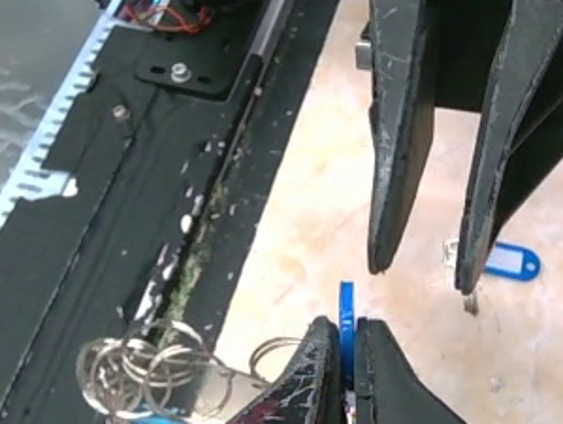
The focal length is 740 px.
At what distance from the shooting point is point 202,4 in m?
0.561

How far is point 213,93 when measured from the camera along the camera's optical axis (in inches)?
20.78

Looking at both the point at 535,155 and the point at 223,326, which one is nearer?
the point at 535,155

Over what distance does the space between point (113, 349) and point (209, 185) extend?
0.407ft

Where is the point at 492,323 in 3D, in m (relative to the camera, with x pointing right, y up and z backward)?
(0.127, -0.067, -0.430)

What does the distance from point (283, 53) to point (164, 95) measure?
9.3cm

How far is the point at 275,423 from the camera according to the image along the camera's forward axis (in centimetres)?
10.0

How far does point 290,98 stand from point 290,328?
17.7 cm

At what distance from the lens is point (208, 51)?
0.546m

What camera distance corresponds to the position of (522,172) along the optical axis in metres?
0.213

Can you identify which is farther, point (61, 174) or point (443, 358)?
point (61, 174)

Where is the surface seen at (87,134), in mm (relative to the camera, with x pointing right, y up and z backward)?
(-130, 52, -521)

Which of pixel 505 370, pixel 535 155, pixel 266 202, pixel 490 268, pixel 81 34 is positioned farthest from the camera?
pixel 81 34

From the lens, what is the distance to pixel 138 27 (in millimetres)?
570

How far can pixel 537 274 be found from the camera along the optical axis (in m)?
0.442

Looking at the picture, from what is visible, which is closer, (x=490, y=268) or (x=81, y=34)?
(x=490, y=268)

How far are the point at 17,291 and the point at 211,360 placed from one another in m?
0.127

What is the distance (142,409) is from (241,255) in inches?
4.40

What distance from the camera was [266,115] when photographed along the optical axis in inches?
20.90

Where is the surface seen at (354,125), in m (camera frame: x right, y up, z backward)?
(0.052, 0.060, -0.514)

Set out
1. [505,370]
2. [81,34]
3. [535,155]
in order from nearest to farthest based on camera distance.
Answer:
1. [535,155]
2. [505,370]
3. [81,34]

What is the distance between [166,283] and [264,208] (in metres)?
0.080

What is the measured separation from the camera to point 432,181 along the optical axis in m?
0.484
